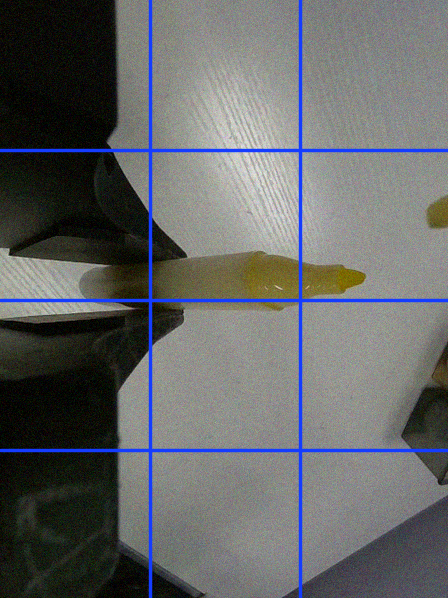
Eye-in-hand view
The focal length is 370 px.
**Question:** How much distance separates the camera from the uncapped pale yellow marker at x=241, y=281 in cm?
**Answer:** I'd estimate 9.4 centimeters.

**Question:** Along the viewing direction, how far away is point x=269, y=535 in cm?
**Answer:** Roughly 44.3 centimeters from the viewpoint.

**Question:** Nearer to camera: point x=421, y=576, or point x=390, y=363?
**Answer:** Should be point x=390, y=363.

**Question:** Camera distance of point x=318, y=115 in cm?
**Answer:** It's roughly 23.7 centimeters from the lens.

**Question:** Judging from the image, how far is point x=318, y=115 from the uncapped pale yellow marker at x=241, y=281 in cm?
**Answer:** 19.2 centimeters or so.

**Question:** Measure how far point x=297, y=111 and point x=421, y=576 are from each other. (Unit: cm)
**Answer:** It's about 63.2 centimeters.

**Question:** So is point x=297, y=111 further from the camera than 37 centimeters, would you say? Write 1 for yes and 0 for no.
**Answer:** 0

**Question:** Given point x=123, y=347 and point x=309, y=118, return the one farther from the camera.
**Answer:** Looks like point x=309, y=118.

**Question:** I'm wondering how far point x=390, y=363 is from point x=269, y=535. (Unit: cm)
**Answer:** The distance is about 26.2 centimeters.

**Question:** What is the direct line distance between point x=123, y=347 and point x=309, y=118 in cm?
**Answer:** Roughly 21.4 centimeters in a straight line.

